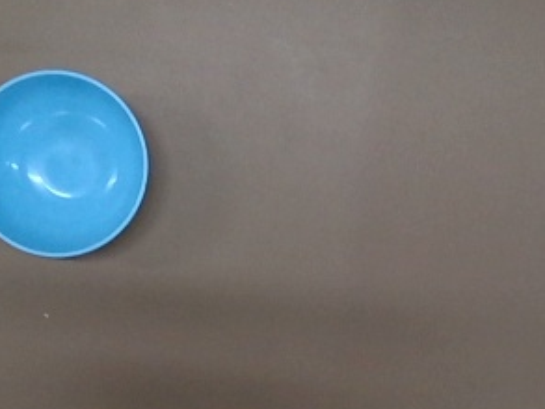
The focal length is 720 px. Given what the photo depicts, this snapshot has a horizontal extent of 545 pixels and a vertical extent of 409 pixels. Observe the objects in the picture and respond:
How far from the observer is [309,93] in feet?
1.87

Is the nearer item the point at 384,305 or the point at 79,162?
the point at 79,162

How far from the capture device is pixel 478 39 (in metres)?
0.57

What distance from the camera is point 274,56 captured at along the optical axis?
56.8 cm

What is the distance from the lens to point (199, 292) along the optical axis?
1.889 ft

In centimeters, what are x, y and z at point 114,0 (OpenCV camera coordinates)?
(-12.3, -15.8, 55.8)

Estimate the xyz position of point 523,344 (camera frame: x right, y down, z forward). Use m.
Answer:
(0.203, 0.114, 0.592)

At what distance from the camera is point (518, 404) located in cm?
59.5

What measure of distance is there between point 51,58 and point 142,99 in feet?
0.26

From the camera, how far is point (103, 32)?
0.56 metres

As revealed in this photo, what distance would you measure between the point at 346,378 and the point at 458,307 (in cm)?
10.6

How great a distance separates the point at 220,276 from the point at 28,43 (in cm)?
23.7

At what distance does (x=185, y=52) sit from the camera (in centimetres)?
56.4

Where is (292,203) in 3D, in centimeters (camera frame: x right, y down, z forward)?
(1.5, 0.0, 57.6)

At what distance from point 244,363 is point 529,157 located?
279 millimetres

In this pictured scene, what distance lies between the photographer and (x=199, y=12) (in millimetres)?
562

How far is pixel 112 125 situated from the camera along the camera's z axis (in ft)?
1.77

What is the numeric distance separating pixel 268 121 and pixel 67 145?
0.16 m

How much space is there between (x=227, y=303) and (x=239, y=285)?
18mm
